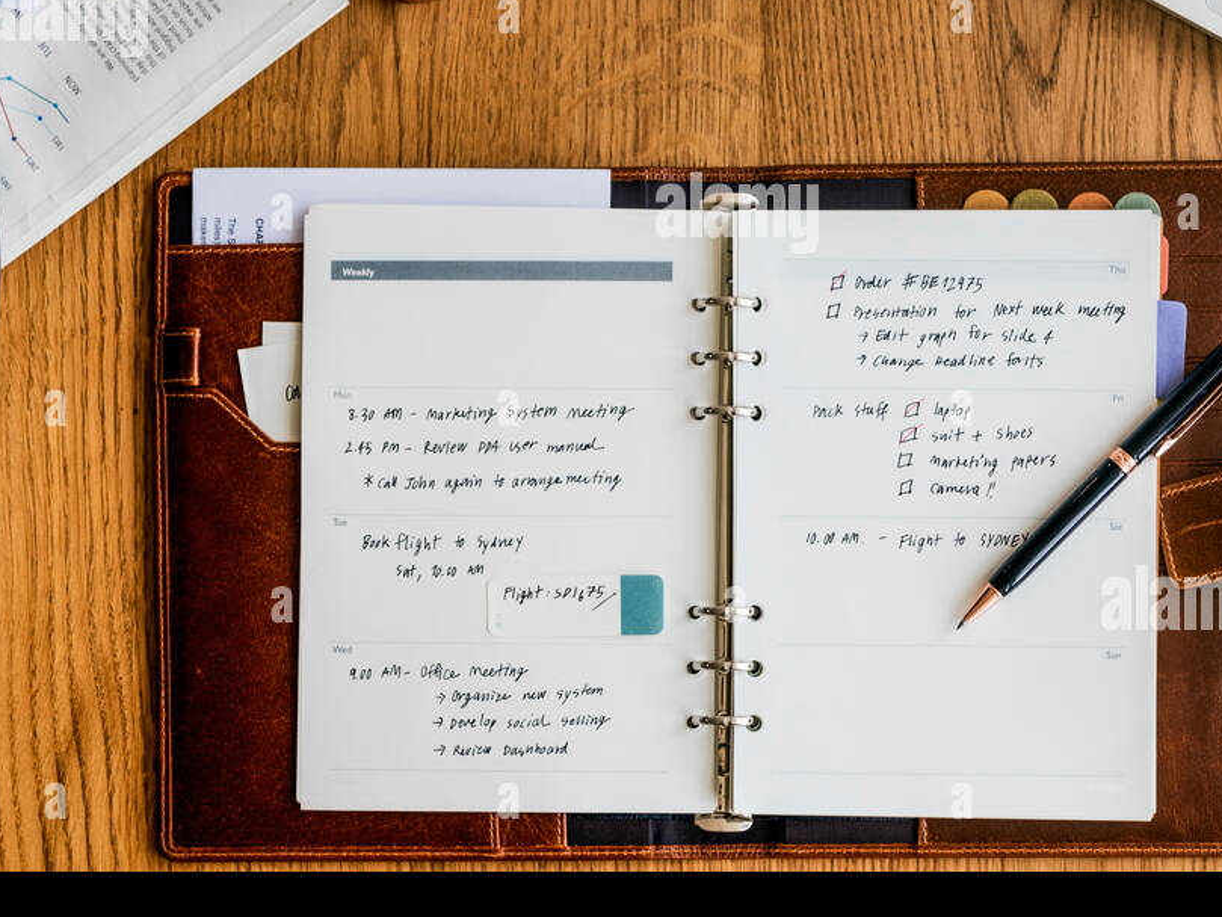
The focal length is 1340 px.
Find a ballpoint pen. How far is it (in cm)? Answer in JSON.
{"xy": [1115, 470], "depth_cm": 46.3}
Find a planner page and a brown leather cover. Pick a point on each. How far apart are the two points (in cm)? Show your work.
Planner page: pixel (503, 514), depth: about 47.5 cm
Brown leather cover: pixel (260, 567), depth: about 48.0 cm
Gap across the image: about 9.0 cm
Depth gap = 48.0 - 47.5 = 0.5 cm
Distance = sqrt(gap across the image^2 + depth gap^2) = sqrt(9.0^2 + 0.5^2) = 9.0 cm
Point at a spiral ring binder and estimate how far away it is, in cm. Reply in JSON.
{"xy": [728, 588], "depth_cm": 46.9}
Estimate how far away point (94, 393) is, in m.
0.492
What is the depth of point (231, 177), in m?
0.487
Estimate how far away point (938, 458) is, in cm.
47.0
